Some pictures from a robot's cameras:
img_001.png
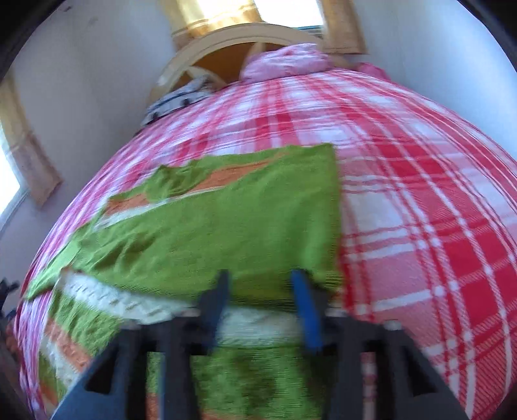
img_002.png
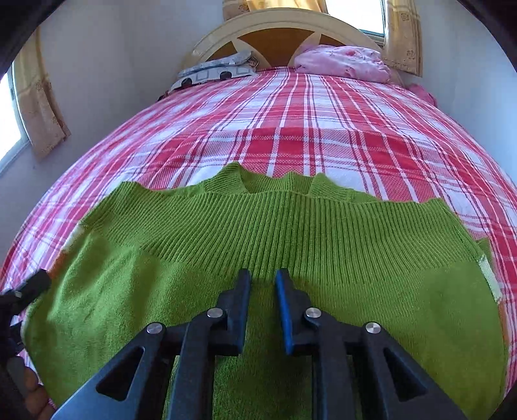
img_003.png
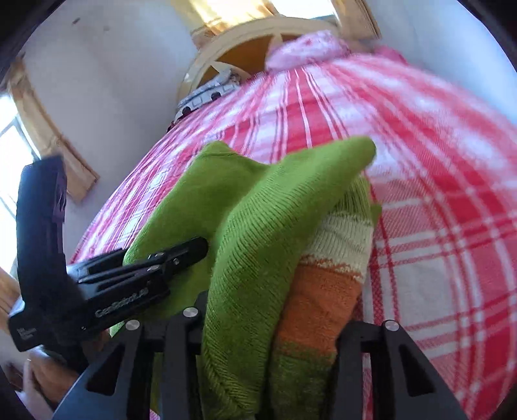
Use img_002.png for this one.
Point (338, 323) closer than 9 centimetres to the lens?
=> yes
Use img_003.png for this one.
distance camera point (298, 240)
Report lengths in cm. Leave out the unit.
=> 7.8
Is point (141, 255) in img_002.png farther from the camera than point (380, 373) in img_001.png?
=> yes
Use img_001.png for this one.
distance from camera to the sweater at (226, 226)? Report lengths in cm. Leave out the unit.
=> 16.1
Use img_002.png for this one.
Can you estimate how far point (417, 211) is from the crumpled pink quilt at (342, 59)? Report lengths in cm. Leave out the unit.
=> 106.3
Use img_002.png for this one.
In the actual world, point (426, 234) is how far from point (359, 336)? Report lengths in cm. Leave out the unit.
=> 11.8
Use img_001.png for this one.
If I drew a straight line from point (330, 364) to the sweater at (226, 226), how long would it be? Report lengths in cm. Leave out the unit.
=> 12.4
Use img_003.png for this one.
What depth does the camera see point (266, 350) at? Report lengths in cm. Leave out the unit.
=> 6.6
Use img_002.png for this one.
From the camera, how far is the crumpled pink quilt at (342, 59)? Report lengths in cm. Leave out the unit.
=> 71.7
